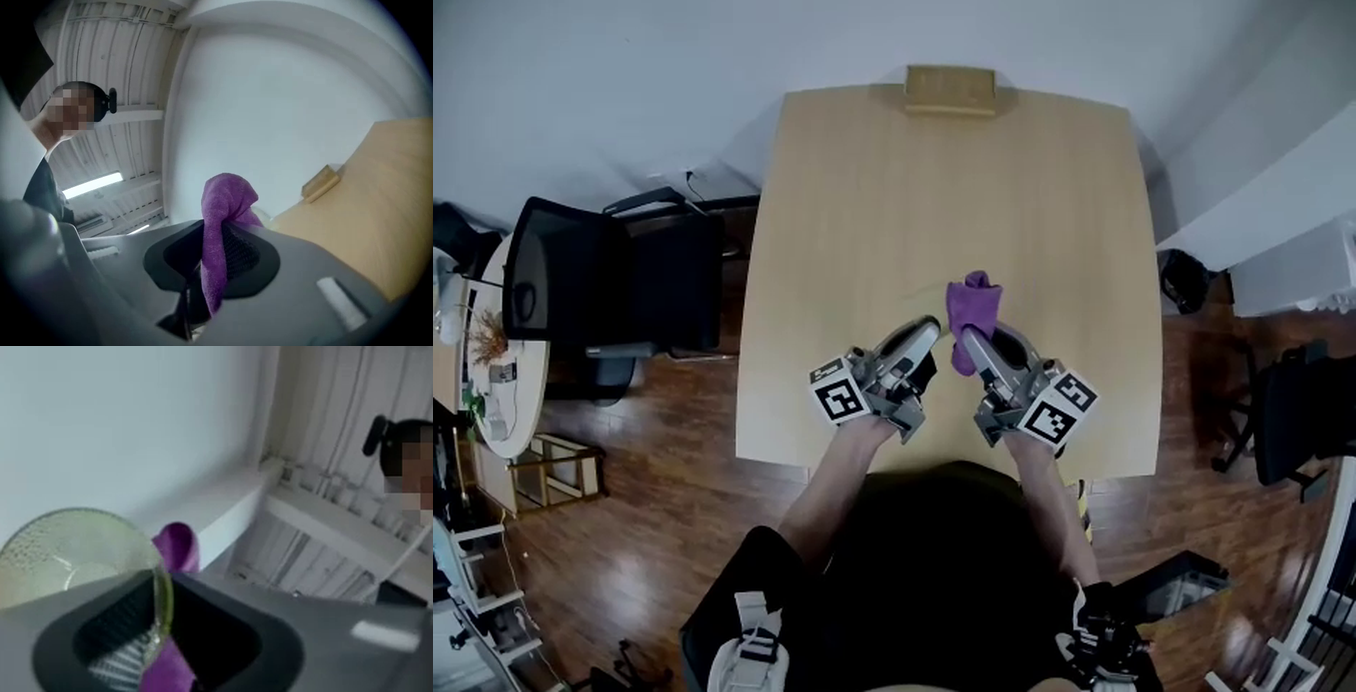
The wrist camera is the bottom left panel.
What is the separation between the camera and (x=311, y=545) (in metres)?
2.197

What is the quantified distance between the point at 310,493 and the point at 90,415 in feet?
6.068

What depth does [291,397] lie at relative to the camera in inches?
60.02

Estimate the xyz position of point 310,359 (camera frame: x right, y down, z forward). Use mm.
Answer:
(766, -1083, 1277)

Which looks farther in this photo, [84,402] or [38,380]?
[84,402]

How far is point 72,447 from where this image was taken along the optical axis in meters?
0.575

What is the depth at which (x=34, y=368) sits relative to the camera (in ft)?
1.096

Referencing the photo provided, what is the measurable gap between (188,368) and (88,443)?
55.4 cm

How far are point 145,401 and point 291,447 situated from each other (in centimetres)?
143.3

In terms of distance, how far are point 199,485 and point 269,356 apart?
3.133 feet

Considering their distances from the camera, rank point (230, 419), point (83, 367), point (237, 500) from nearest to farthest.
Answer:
point (83, 367) → point (230, 419) → point (237, 500)

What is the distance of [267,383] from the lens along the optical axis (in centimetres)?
124.7

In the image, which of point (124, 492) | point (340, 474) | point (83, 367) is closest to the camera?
point (83, 367)

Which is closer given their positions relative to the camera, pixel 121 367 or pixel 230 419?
pixel 121 367

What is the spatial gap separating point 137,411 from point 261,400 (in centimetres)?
97.6

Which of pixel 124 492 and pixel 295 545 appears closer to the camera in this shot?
pixel 124 492

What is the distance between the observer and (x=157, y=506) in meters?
1.148

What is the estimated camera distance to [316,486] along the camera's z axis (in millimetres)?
1853

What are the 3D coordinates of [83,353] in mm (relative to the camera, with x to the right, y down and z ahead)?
(-378, -498, 418)

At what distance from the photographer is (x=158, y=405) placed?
0.771 metres

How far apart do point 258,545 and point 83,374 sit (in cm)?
250.0

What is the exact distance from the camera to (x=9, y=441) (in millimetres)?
393

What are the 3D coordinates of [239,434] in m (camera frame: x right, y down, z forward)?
(0.187, -0.576, 1.433)
